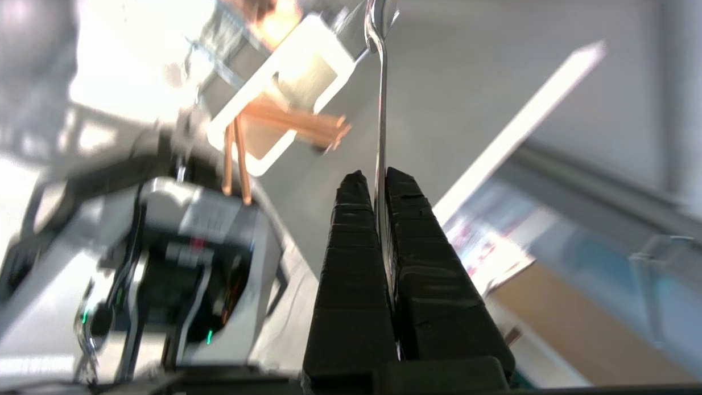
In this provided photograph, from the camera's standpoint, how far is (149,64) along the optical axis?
28.20 inches

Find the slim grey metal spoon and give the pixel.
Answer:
(383,102)

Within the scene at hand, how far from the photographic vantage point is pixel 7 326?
2.266ft

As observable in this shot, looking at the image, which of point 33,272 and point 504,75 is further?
point 33,272

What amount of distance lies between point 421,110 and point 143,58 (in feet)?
1.917

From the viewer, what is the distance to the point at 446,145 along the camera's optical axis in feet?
1.231

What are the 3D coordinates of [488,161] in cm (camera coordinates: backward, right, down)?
(-33.7, 12.4, -3.3)

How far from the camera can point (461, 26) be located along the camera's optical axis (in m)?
0.452

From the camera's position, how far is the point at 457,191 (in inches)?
13.34

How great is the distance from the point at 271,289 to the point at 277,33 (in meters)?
0.675

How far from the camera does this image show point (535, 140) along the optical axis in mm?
582

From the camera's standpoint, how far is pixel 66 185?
2.626ft

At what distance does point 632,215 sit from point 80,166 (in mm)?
1042

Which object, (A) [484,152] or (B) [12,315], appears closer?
(A) [484,152]

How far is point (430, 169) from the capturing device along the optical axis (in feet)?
1.213

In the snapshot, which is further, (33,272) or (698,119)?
(33,272)

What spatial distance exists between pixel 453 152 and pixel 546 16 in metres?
0.178

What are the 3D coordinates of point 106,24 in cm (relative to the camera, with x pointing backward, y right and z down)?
(-65.2, -43.5, -30.8)
